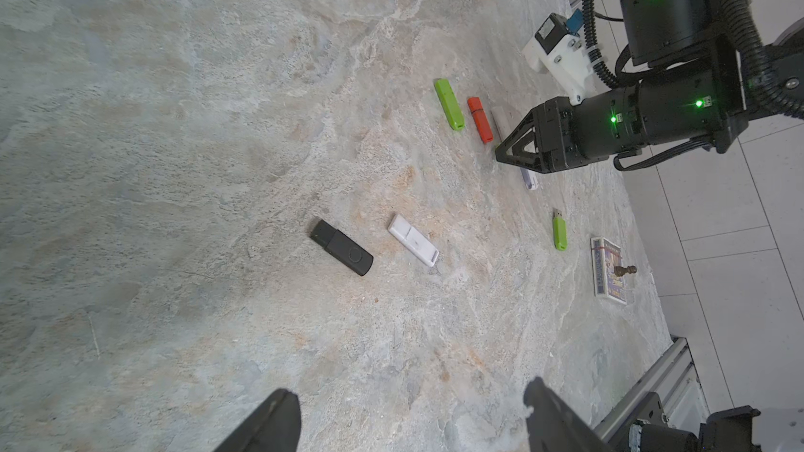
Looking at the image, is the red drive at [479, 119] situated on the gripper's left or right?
Right

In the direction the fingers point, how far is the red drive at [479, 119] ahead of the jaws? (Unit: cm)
About 33.7 cm

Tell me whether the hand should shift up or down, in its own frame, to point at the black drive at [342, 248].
Down

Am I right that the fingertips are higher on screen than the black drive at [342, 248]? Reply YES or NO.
NO

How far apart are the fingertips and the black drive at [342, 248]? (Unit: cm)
About 16.5 cm

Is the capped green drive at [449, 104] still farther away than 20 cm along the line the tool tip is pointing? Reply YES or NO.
YES

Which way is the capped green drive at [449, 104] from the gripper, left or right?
Right

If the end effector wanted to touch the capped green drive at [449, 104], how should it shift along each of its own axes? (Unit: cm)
3.9 cm to the right, then 3.0 cm up, then 31.2 cm forward

